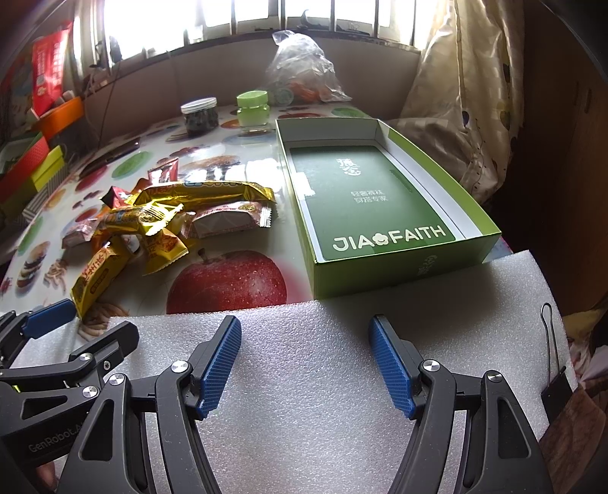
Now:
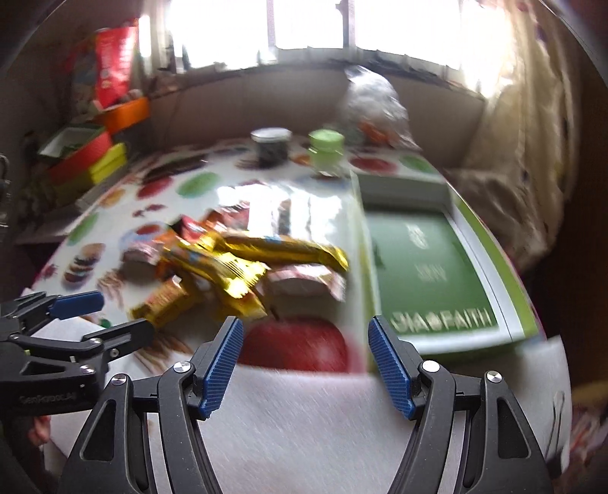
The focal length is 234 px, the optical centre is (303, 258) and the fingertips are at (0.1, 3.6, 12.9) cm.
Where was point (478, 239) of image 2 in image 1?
[419, 164]
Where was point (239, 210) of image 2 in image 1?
[164, 169]
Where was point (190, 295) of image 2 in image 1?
[119, 256]
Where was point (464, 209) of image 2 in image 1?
[398, 139]
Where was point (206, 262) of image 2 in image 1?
[129, 214]
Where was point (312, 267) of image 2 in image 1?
[236, 203]
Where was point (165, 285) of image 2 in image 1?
[97, 253]
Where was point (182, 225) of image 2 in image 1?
[114, 196]
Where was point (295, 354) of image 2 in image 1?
[227, 292]
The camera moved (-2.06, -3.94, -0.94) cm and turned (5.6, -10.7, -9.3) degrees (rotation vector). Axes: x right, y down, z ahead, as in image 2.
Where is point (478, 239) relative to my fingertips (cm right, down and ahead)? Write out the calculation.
In image 1: (419, 164)
Lens distortion: too large to triangulate
Depth: about 21.1 cm
Right of the camera: about 20.0 cm
Down from the camera: about -2.2 cm
Offset = (right, down, depth) - fingertips = (20.0, -2.2, 21.1) - (0.1, 3.6, 12.9) = (19.9, -5.8, 8.2) cm
If I closed now, would that point be between the fingertips? no
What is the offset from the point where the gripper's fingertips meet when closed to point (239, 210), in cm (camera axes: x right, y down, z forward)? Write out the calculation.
In image 1: (164, 169)
Lens distortion: too large to triangulate
Depth: about 24.2 cm
Right of the camera: about -6.8 cm
Down from the camera: about -5.2 cm
Offset = (right, down, depth) - fingertips = (-6.8, -5.2, 24.2) - (0.1, 3.6, 12.9) = (-6.9, -8.8, 11.3) cm
If I closed now, would that point be between the fingertips? no
